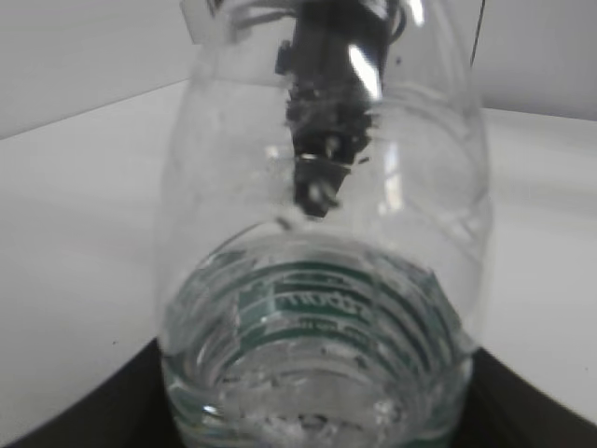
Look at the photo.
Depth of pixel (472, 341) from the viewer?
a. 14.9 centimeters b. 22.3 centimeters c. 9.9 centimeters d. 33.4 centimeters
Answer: b
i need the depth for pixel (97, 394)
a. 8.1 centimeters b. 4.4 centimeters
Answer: a
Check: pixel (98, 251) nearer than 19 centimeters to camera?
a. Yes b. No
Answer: b
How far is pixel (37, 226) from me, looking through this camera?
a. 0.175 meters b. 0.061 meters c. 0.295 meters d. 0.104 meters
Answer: c
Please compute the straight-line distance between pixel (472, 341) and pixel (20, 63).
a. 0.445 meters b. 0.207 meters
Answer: a
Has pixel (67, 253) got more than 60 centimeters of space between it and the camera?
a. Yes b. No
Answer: b
